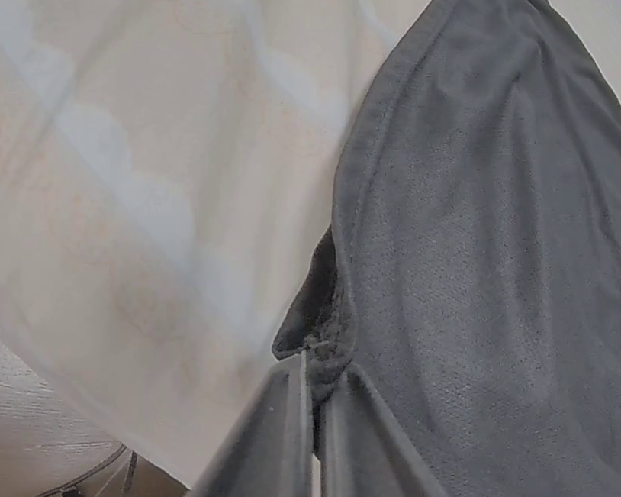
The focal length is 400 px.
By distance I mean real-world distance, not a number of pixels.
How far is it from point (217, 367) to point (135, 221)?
0.048 metres

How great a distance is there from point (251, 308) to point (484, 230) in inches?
4.15

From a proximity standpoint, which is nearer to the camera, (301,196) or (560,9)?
(301,196)

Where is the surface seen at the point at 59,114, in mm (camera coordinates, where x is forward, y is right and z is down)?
(101, -76, -37)

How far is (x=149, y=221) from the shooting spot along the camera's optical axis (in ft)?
0.363

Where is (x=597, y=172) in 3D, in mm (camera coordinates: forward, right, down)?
(253, 216, -48)

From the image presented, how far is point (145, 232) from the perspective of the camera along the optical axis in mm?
110

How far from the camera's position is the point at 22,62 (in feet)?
0.317

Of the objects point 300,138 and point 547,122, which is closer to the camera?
point 300,138

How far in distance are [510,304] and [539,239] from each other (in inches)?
1.69

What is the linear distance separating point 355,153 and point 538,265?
0.105 metres

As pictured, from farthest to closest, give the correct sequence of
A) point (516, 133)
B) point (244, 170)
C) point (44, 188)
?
point (516, 133)
point (244, 170)
point (44, 188)

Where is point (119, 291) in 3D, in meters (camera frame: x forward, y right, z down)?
(0.106, -0.053, 0.013)

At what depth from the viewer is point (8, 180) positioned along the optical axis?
9.5 cm

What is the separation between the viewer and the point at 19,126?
0.096 meters

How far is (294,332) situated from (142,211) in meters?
0.057

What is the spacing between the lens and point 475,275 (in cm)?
15.6

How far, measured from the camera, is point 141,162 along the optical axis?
0.364ft

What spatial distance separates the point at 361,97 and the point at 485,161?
7.2cm

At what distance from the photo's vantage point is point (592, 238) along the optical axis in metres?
0.224

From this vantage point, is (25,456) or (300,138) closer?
(300,138)

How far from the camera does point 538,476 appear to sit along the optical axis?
150 mm

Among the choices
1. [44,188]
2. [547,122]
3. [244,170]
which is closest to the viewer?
[44,188]
